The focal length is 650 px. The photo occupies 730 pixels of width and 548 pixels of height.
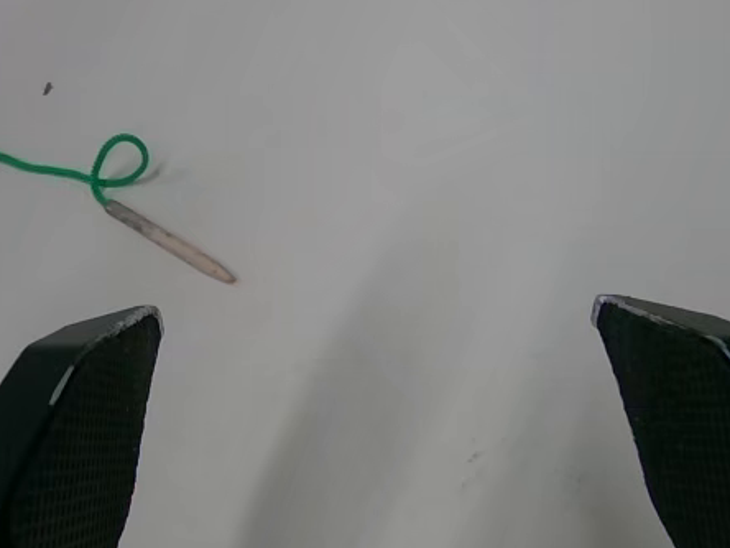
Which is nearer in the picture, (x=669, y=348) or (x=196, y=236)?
(x=669, y=348)

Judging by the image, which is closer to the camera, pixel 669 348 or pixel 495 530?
pixel 669 348

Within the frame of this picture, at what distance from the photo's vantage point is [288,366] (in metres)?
0.17

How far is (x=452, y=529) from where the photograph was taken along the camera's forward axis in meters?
0.14

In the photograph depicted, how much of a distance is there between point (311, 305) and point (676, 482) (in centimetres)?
11.0

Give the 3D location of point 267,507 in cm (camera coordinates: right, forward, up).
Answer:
(-2.3, 14.7, -5.4)

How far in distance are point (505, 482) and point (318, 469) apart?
4.3 cm

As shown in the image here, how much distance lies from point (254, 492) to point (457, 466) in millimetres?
48

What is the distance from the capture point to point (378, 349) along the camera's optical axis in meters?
0.17

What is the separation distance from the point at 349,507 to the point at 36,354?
9.5 centimetres

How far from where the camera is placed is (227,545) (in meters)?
0.14

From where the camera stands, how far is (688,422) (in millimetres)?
81

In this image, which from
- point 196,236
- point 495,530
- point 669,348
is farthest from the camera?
point 196,236

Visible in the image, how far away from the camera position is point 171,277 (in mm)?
187

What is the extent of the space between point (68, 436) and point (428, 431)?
0.10 meters

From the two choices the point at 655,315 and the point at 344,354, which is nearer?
the point at 655,315

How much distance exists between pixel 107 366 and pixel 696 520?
7.3 centimetres

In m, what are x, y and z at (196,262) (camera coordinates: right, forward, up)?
(-0.051, 0.190, 0.003)

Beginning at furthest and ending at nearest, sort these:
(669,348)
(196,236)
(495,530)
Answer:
1. (196,236)
2. (495,530)
3. (669,348)

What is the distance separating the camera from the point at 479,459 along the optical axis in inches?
5.88

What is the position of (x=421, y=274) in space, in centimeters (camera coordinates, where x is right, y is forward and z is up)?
(1.5, 18.1, 0.0)

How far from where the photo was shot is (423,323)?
172 mm

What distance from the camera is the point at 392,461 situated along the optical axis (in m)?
0.15
